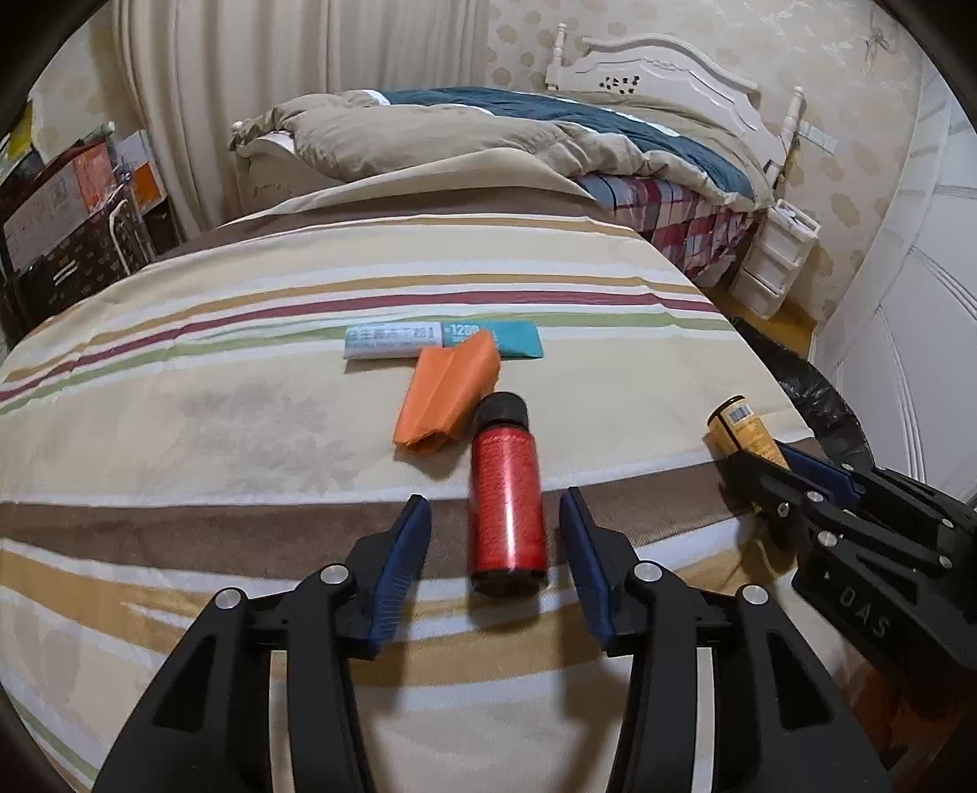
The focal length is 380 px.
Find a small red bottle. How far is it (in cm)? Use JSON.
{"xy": [505, 501], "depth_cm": 10.9}
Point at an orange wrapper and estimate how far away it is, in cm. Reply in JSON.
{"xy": [449, 391], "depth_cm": 13.8}
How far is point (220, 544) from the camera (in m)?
0.106
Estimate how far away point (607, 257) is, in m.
0.256
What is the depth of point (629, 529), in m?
0.127
